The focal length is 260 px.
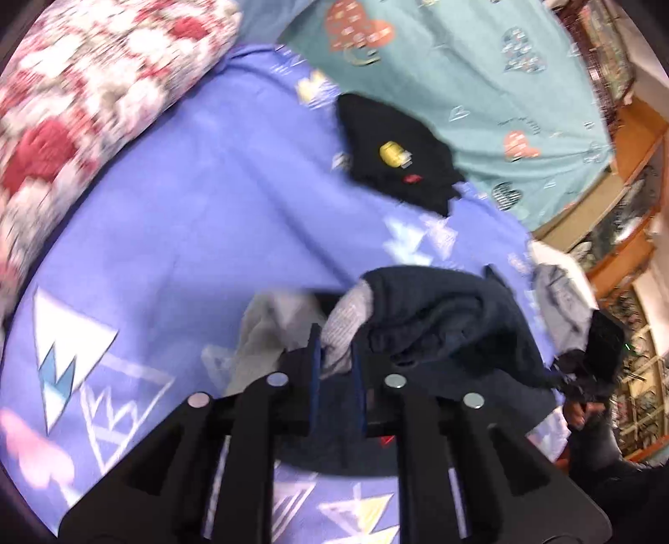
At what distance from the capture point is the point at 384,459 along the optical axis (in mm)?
171

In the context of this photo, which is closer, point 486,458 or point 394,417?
point 486,458

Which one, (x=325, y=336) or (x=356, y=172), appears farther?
(x=356, y=172)

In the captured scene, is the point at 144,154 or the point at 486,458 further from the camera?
the point at 144,154

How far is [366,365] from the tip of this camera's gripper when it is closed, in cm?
4.3

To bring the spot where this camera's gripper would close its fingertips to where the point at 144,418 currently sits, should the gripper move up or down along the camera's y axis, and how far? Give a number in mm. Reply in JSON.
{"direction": "down", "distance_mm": 70}

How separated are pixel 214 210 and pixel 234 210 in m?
0.02

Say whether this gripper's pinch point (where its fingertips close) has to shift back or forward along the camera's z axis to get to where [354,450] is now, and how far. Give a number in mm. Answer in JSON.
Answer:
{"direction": "forward", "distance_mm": 36}

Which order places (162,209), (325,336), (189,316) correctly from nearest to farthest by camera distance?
(325,336) < (189,316) < (162,209)

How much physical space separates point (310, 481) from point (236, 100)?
515 mm

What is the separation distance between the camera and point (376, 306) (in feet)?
0.40

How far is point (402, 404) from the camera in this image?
6.7 cm

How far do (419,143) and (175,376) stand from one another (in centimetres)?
50.1

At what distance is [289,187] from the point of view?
1.048 ft

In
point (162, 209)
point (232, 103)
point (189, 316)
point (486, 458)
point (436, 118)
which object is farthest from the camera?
point (436, 118)

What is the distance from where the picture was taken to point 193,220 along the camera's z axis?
0.23 metres

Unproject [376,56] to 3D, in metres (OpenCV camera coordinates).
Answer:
(0.097, -0.481, 0.437)

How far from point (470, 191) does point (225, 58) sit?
0.68m

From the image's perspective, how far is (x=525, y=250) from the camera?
782 mm

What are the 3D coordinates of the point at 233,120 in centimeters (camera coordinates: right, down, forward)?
(-15.4, -22.3, 32.4)

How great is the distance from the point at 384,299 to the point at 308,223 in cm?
20.0

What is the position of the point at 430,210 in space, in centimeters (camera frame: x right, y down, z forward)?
(18.7, -10.9, 46.5)

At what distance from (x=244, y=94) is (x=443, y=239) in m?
0.47

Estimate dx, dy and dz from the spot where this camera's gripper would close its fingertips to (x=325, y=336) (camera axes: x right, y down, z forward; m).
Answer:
(-0.003, -0.004, -0.020)

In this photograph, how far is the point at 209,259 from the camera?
22.2 centimetres

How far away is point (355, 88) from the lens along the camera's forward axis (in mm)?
514

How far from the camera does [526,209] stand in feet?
2.75
